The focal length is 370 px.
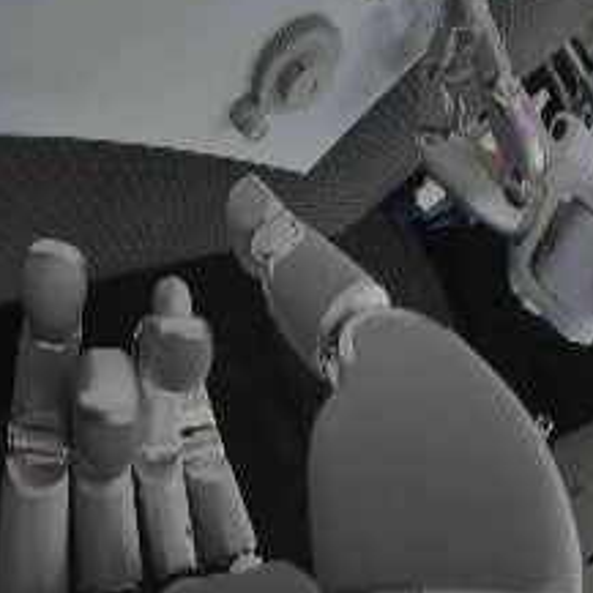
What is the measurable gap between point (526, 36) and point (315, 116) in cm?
34.7

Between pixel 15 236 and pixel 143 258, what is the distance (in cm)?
13.2

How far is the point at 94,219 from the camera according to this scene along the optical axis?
8.51 inches

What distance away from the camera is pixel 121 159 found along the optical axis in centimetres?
19.3

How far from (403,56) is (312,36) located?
13.9cm

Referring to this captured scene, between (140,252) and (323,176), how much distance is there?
232 millimetres

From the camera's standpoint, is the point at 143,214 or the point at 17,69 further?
the point at 143,214

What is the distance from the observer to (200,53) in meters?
0.167

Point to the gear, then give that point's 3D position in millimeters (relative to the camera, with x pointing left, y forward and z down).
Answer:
(293, 58), at (0, 196, -108)

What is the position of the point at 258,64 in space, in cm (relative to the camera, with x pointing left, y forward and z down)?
(2.0, 19.9, -10.8)

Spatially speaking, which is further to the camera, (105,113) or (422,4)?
(422,4)

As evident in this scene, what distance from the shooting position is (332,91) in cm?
27.5

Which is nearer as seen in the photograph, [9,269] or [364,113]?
[9,269]

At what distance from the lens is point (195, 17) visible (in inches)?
5.80

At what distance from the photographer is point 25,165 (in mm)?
146

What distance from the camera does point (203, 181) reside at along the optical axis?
272mm

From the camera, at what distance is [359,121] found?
0.362 meters

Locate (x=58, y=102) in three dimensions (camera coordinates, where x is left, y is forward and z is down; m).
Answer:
(0.101, 0.133, -0.071)
